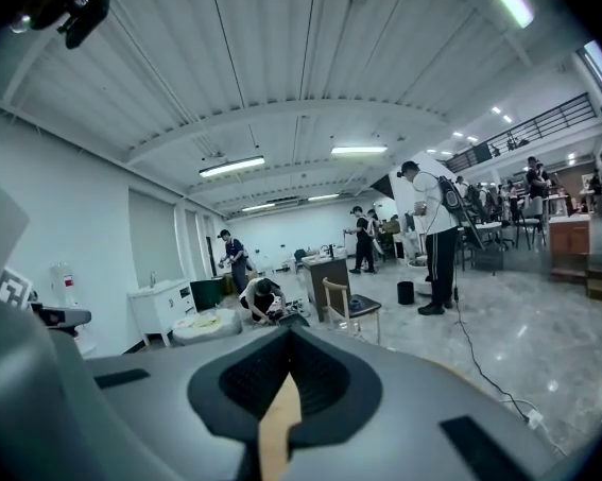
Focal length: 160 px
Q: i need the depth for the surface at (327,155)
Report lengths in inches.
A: The surface at (327,155) sits about 138.8 in away.
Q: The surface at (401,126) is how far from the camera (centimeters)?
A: 253.4 cm, roughly.
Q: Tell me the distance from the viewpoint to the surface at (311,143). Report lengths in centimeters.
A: Looks like 292.9 cm.
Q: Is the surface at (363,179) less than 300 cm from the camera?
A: no
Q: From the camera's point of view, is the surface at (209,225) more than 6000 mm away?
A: no
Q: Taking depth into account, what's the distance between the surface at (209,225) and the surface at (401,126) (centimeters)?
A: It comes to 562.4 cm.
